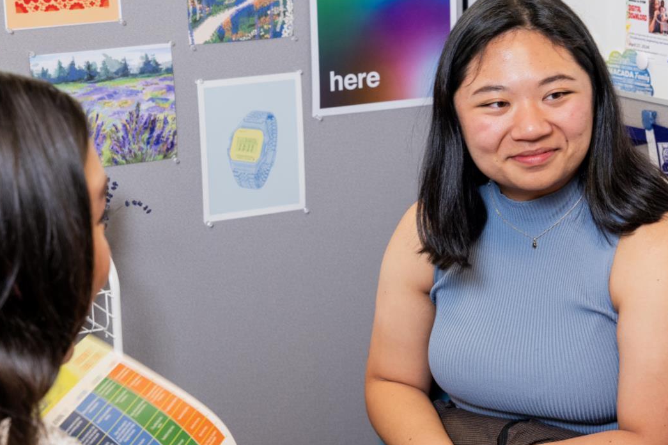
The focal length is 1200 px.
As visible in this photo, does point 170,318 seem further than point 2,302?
Yes

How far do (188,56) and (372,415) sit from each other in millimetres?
769

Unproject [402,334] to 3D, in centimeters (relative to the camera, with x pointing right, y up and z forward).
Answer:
(11, -17, 187)

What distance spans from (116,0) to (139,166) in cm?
30

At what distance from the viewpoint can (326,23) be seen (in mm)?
2325

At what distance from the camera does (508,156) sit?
1.73m

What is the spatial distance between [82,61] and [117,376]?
98 centimetres

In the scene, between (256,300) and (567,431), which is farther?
(256,300)

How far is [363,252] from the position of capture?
2.44 metres

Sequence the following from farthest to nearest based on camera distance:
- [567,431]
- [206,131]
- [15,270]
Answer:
[206,131]
[567,431]
[15,270]

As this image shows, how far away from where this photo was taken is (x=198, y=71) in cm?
223

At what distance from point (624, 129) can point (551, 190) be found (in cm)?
14

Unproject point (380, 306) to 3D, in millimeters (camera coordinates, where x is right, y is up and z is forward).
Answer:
(73, -133, 1892)

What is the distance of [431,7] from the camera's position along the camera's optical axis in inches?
95.1

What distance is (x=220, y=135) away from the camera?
2.26 m

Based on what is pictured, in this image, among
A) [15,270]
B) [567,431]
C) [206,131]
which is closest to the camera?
[15,270]

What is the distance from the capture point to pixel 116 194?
219cm

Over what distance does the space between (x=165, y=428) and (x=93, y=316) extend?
967 millimetres

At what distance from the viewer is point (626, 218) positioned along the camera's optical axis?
167 cm

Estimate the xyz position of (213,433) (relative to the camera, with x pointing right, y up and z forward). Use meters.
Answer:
(-0.13, -0.24, 1.33)

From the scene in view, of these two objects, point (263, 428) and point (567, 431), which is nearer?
point (567, 431)

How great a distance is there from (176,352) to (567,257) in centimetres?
89

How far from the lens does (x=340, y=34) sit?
7.67 feet
